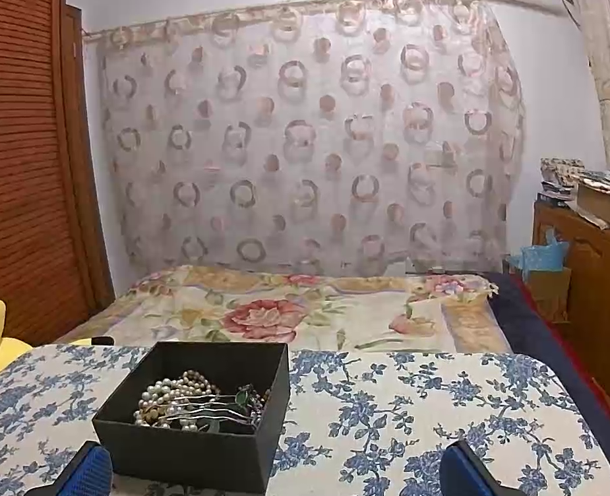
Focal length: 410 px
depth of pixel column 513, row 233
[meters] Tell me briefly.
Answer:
Estimated at 2.10 meters.
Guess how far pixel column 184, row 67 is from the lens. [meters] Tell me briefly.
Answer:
Roughly 2.05 meters.
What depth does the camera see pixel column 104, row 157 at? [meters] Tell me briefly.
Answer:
2.19 meters or so.
